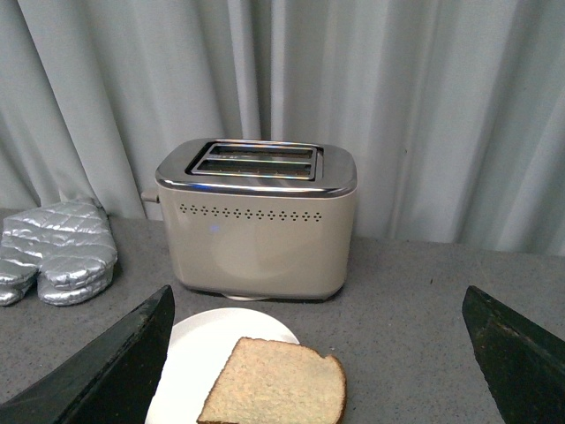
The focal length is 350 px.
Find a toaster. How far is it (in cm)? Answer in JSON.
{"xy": [259, 222], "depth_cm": 41.8}
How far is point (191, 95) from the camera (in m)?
0.543
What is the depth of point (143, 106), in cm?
60.0
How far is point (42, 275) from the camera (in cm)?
49.6
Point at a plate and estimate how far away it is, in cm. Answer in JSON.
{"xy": [199, 352], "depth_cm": 42.0}
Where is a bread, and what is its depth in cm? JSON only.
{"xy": [278, 384], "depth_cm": 35.5}
